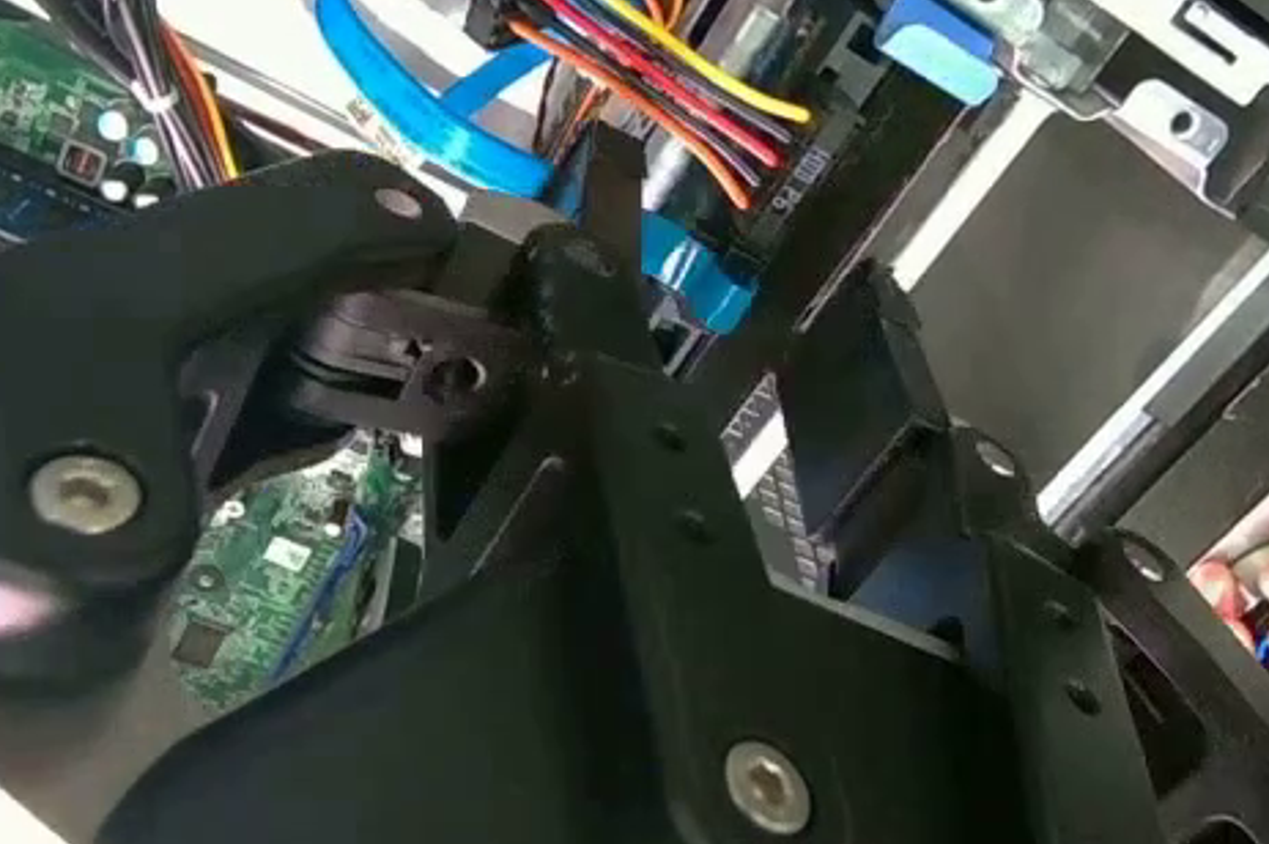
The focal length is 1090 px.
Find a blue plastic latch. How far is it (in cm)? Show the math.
Location: (927, 36)
Edge pixels: (888, 11), (998, 84)
Size in the image = √((998 − 888)² + (84 − 11)²) = 132 px
True size ≈ 1.7 cm
Distance from the camera = focal length × true size / size in the image = 1090 × 1.7 / 132 = 14.0 cm
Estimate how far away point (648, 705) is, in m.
0.067
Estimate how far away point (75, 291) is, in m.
0.080
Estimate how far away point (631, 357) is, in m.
0.109
